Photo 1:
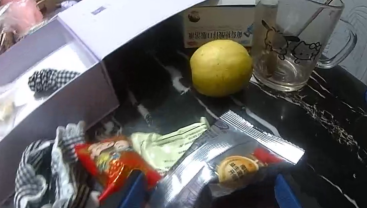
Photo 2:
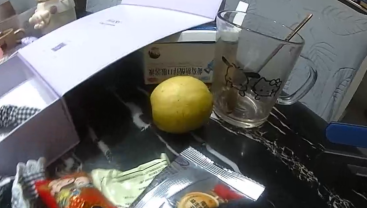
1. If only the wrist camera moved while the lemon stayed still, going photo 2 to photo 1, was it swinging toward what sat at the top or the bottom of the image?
the bottom
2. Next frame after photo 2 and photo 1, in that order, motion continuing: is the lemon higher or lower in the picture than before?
higher
